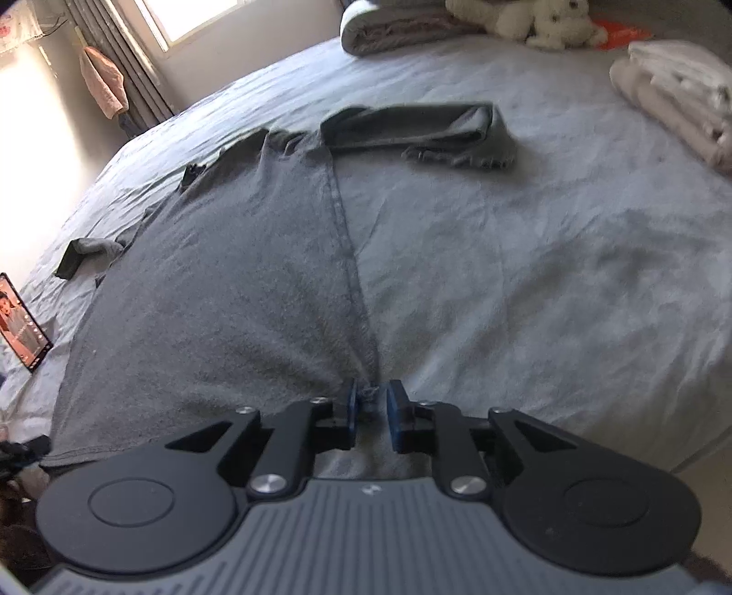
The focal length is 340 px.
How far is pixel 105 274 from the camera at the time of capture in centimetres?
38.5

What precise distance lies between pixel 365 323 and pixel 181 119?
4.801ft

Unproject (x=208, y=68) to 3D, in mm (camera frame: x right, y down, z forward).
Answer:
(-1205, -1772, 1900)

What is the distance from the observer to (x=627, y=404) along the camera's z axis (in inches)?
4.50

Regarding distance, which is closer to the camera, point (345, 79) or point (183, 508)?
point (183, 508)

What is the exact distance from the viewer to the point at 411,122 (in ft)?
1.00

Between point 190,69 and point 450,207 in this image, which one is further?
point 190,69

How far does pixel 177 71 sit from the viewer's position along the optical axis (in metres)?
1.86

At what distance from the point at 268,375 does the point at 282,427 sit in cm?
11.5

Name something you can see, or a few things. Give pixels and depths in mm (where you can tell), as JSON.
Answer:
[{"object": "rolled blanket", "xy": [389, 27], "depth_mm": 621}, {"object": "white stuffed toy", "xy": [540, 20]}, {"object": "grey bedsheet", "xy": [549, 252], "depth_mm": 177}, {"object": "T-shirt", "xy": [228, 274], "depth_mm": 267}]

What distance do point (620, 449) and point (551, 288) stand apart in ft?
0.30

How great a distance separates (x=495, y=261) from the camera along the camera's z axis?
0.19 meters

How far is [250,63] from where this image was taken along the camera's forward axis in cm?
193.9

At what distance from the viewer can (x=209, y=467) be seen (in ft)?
0.19

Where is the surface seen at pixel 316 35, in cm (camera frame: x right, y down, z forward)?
(-37.0, -190.1, 184.5)

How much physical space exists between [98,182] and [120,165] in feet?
0.50

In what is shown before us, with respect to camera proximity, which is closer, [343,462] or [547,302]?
[343,462]

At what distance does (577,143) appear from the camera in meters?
0.23
